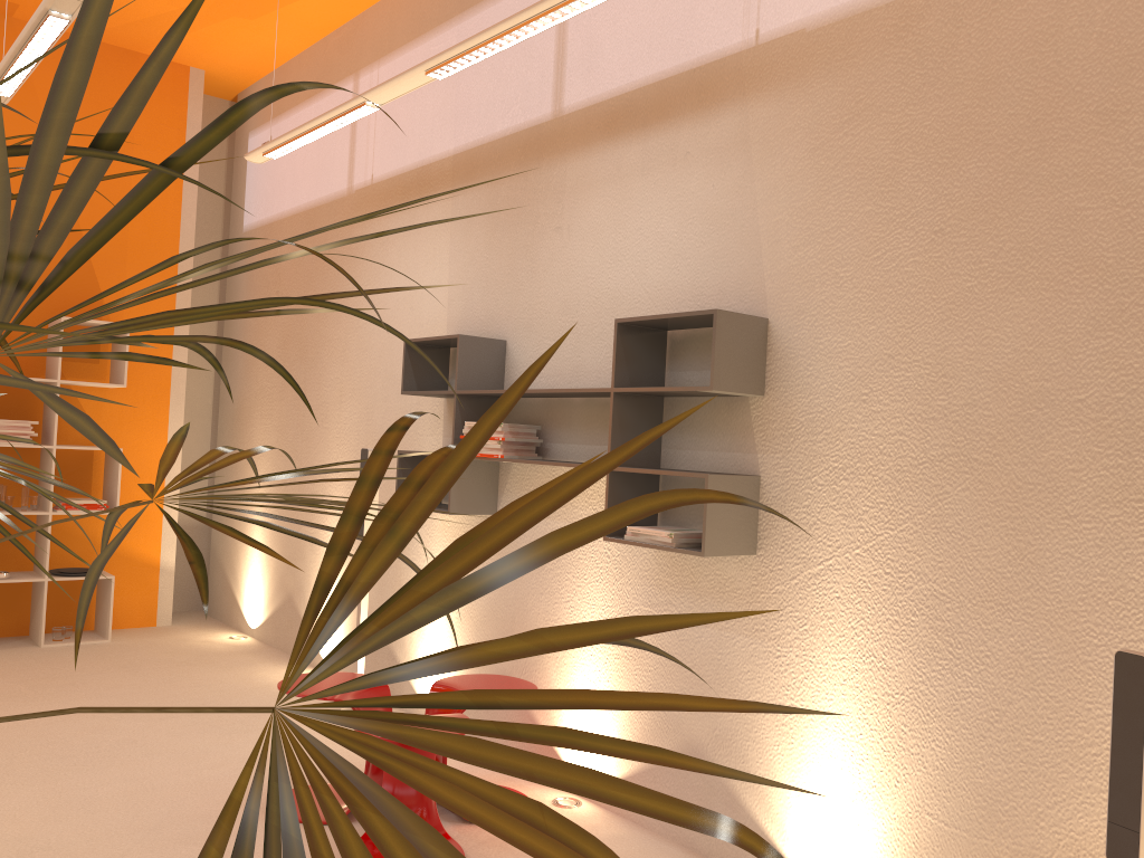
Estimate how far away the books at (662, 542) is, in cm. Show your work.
Edges: (624, 539), (701, 544)
True size ~ 26.5 cm
Size in pixels = sqrt((701 - 624)**2 + (544 - 539)**2) = 77 px
Focal length ~ 990 px
Depth = focal length * true size / size in pixels = 990 * 26.5 / 77 = 340.7 cm
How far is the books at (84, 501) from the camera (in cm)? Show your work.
Edges: (64, 501), (106, 501)
True size ~ 26.4 cm
Size in pixels = 106 - 64 = 42 px
Depth = focal length * true size / size in pixels = 990 * 26.4 / 42 = 622.3 cm
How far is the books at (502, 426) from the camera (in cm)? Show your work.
Edges: (463, 427), (541, 427)
True size ~ 32.8 cm
Size in pixels = 541 - 463 = 78 px
Depth = focal length * true size / size in pixels = 990 * 32.8 / 78 = 416.3 cm
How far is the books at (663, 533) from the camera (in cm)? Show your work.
Edges: (626, 531), (702, 533)
True size ~ 26.0 cm
Size in pixels = sqrt((702 - 626)**2 + (533 - 531)**2) = 76 px
Depth = focal length * true size / size in pixels = 990 * 26.0 / 76 = 338.7 cm
